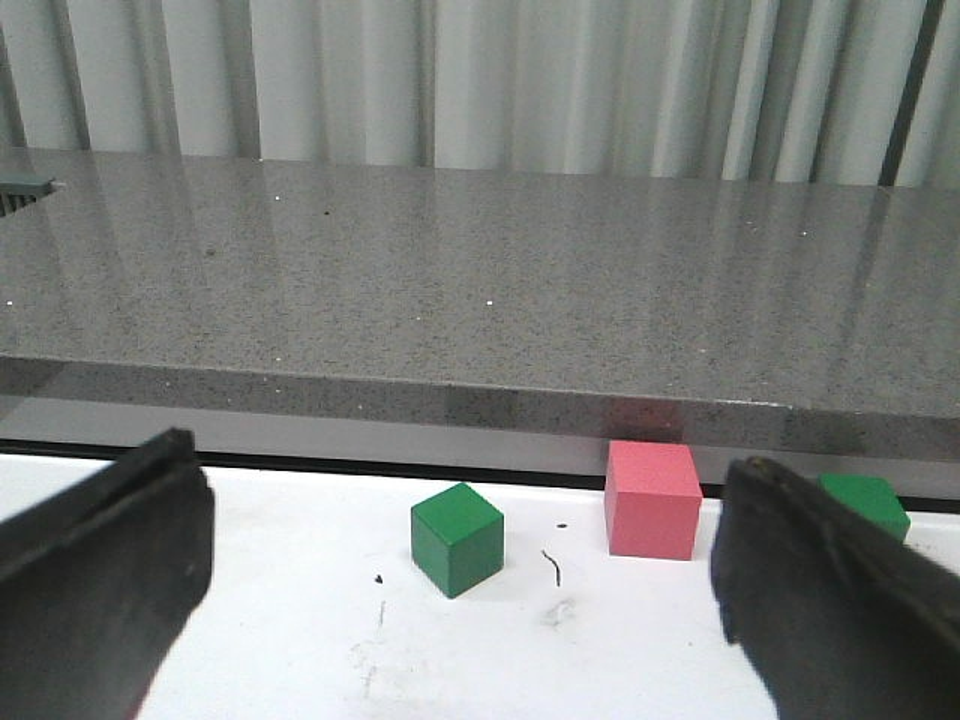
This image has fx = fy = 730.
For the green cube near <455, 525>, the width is 7 cm.
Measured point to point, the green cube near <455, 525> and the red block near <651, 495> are 14 cm apart.
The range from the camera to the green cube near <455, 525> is 50 cm.
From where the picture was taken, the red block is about 52 cm away.
